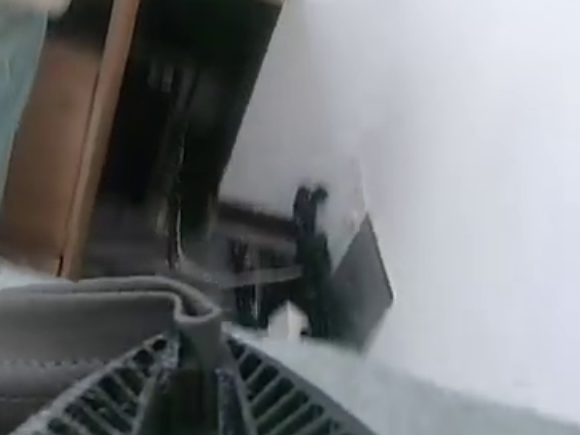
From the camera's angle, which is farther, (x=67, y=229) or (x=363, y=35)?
(x=363, y=35)

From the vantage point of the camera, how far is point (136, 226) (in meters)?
1.894

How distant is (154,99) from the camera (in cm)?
187.8

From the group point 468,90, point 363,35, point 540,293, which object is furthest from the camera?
point 363,35

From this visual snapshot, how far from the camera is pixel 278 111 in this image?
7.239 ft

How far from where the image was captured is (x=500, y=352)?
3.444ft

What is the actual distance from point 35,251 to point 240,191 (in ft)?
2.831

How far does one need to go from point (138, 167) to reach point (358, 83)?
644mm

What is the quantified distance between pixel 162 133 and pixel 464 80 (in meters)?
0.899

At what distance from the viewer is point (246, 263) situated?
1907 millimetres

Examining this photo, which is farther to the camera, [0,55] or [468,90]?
[468,90]

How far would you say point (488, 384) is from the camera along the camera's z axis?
1060 millimetres

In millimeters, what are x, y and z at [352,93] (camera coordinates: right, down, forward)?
(158, -316, 1868)

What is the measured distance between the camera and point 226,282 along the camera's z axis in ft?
6.015

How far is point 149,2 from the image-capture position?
1.708 meters

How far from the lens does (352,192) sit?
5.747ft

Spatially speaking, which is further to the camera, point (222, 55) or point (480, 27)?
point (222, 55)

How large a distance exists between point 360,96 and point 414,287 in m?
0.631

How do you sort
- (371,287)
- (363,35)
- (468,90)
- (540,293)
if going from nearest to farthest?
1. (540,293)
2. (468,90)
3. (371,287)
4. (363,35)

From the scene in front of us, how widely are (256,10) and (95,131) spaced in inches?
22.56

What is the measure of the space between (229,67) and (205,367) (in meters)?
1.781

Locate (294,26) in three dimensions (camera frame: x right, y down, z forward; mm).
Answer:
(12, -514, 1965)

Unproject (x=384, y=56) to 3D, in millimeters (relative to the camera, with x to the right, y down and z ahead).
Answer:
(219, -374, 1711)
